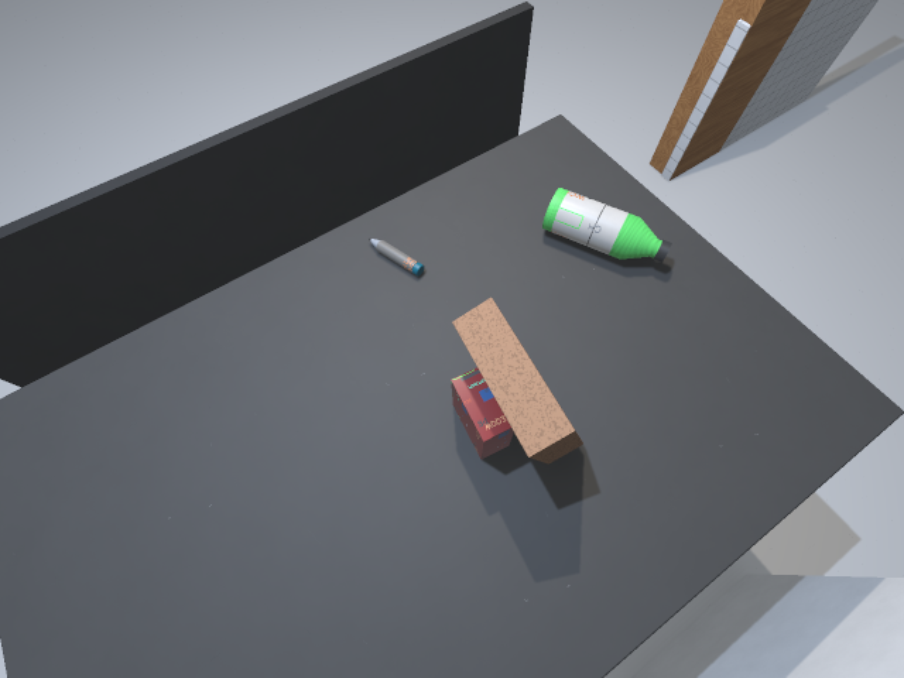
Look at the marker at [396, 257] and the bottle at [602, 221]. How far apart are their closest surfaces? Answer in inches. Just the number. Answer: 7.3
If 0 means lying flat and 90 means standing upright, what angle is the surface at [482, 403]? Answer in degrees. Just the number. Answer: 0
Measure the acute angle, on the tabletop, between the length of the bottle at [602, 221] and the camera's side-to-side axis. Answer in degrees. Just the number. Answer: 29
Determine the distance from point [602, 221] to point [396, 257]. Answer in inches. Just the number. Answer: 11.7
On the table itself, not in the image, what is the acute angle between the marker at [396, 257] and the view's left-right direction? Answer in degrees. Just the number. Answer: 37
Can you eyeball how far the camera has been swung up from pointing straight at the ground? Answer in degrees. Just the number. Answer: 26
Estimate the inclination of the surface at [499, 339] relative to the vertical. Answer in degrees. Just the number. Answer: 71
